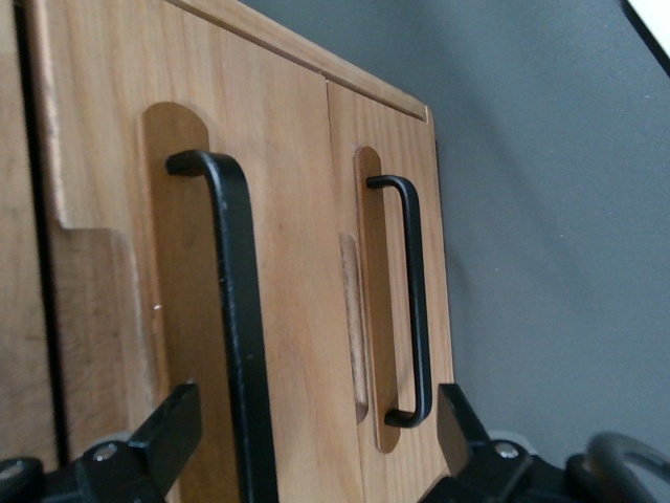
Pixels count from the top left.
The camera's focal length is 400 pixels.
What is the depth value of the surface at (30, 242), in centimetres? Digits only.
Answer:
11.6
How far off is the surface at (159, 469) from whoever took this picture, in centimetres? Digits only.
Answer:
11.0
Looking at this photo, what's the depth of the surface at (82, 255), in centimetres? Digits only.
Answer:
12.6
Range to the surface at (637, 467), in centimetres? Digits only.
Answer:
20.6
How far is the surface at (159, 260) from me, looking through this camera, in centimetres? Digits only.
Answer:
14.2
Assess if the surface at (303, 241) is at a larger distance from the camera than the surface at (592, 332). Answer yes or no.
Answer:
No
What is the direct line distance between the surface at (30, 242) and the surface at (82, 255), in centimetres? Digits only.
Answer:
1.4
